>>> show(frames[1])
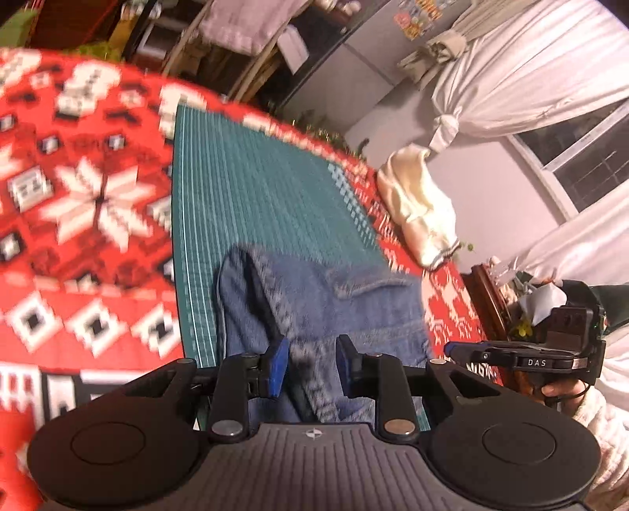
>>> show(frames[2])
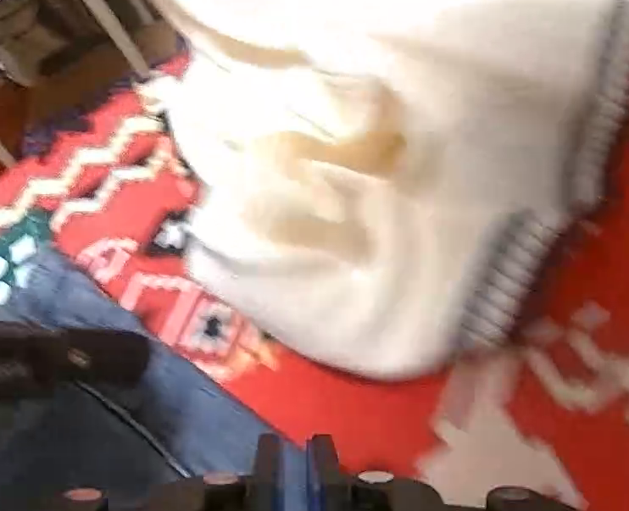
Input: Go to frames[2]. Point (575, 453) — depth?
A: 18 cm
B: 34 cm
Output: A
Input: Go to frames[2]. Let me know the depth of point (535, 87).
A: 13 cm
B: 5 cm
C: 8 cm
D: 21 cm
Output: D
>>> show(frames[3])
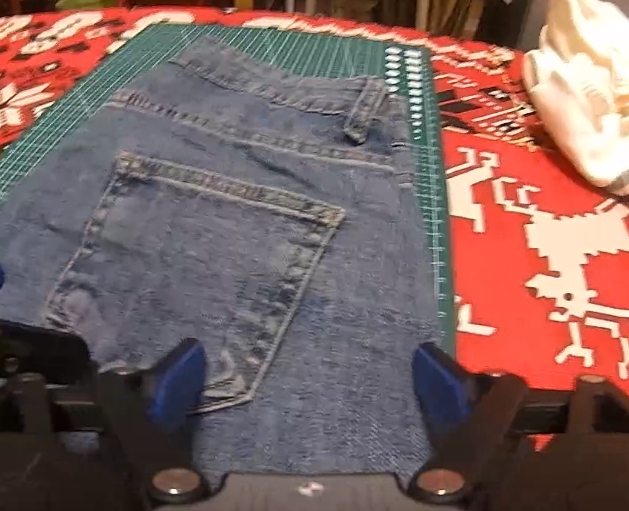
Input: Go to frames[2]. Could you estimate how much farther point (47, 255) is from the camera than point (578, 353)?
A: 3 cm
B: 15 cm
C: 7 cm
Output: C
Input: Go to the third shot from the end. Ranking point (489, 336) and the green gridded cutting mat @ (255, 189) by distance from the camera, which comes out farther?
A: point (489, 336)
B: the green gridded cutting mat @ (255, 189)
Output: A
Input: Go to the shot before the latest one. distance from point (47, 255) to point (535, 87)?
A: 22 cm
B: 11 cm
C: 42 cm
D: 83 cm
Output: A
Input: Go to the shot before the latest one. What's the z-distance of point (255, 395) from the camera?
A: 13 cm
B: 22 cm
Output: B
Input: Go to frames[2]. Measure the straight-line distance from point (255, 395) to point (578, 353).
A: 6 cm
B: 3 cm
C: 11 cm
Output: C
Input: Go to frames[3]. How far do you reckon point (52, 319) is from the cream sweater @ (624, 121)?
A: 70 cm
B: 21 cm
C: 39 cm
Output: C
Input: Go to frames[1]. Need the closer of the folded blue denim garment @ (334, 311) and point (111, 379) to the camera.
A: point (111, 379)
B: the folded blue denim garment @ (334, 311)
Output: A
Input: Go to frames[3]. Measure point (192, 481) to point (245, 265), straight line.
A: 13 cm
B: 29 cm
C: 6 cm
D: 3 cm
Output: A
